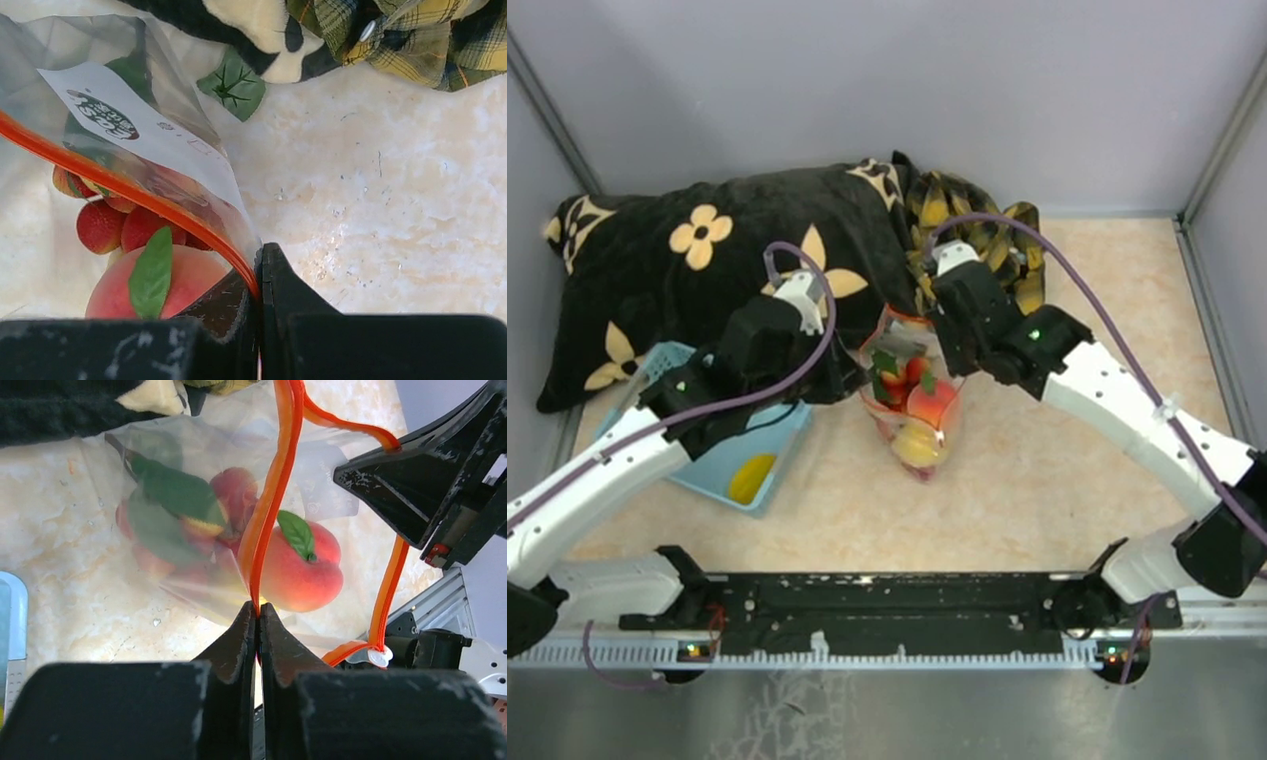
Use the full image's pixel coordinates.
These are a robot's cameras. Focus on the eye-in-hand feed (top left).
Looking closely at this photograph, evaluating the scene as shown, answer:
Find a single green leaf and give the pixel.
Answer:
(227,84)

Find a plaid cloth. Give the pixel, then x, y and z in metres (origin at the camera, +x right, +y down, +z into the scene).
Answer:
(445, 9), at (0.128, -0.120, 0.242)

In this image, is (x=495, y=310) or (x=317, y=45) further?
(x=495, y=310)

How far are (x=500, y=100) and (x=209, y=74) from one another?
282 mm

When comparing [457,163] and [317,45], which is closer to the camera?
[317,45]

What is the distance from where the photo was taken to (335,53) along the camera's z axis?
0.208 m

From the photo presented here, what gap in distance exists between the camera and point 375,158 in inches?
13.94

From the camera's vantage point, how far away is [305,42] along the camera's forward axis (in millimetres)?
306

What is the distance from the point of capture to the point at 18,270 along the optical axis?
0.358 metres

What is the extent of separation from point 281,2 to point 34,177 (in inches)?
10.51

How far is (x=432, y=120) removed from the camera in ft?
1.155

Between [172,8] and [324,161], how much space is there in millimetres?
182

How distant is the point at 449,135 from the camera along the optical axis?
0.353 metres

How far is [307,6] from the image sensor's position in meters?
0.275

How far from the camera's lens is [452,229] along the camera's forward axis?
359mm

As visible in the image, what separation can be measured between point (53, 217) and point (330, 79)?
0.950ft

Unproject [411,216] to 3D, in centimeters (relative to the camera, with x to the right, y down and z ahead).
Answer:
(15.5, 2.6, 35.8)

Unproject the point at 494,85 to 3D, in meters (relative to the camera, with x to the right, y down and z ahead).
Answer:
(0.234, -0.102, 0.350)

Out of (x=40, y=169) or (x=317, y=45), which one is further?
(x=40, y=169)
